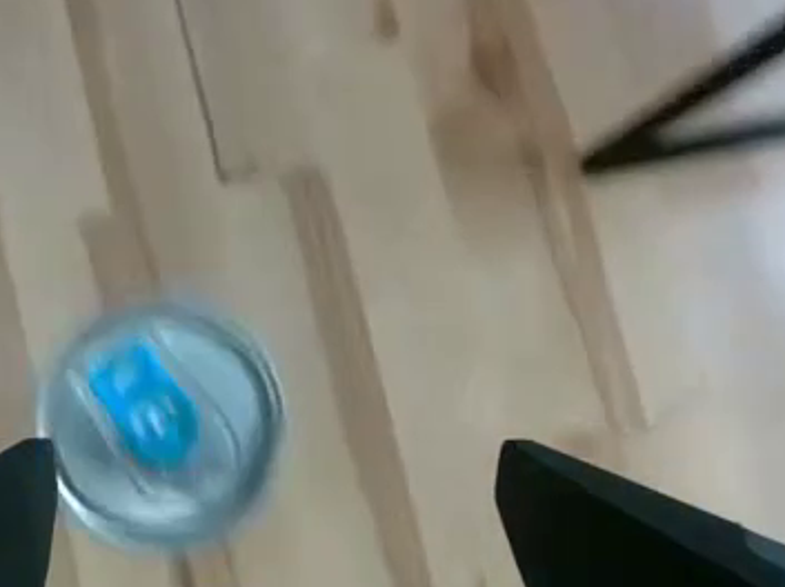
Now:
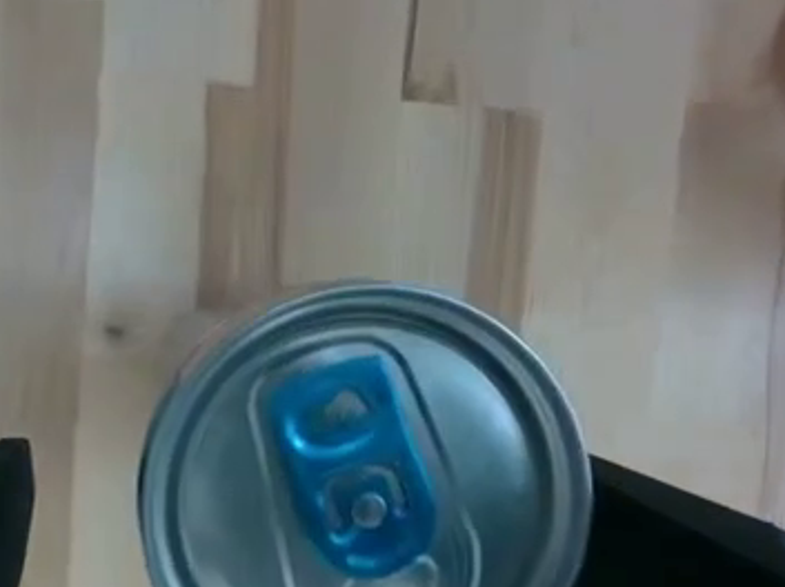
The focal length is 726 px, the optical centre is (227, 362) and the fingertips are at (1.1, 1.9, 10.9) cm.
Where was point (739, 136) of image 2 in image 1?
[475, 133]
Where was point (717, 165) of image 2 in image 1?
[466, 159]
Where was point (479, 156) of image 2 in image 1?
[289, 208]
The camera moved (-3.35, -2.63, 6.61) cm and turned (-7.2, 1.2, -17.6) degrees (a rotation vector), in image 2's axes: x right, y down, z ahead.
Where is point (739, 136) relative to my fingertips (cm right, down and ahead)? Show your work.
Match in image 1: (475, 133)
Lens distortion: small
Corrected for the turn = (475, 133) rotated by (7.2, -1.2, 17.6) degrees = (542, 120)
Disparity in x = 542 - 739 = -197 px
Pixels from centre = 542 - 227 = 315 px
Depth = (focal length * move right - pixels from centre * move ahead) / disparity = (726 * (-3.35) - 315 * 6.61) / (-197) = (-2432.1 - 2082.15) / (-197) = -4514.25 / (-197) = 22.9 cm
Right of the camera: about 16.4 cm
Down from the camera: about -7.2 cm
From the fingertips = (right, down, depth) - fingertips = (16.4, -7.2, 22.9) - (1.1, 1.9, 10.9) = (15.3, -9.1, 12.0) cm
Between the fingers? no
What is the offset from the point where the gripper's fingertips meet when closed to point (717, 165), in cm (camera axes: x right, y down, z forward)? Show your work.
Match in image 1: (466, 159)
Lens distortion: small
Corrected for the turn = (466, 159) rotated by (7.2, -1.2, 17.6) degrees = (524, 144)
Disparity in x = 524 - 717 = -193 px
Pixels from centre = 524 - 227 = 297 px
Depth = (focal length * move right - pixels from centre * move ahead) / disparity = (726 * (-3.35) - 297 * 6.61) / (-193) = (-2432.1 - 1963.17) / (-193) = -4395.27 / (-193) = 22.8 cm
Right of the camera: about 15.6 cm
Down from the camera: about -6.2 cm
From the fingertips = (right, down, depth) - fingertips = (15.6, -6.2, 22.8) - (1.1, 1.9, 10.9) = (14.5, -8.1, 11.9) cm
Between the fingers? no
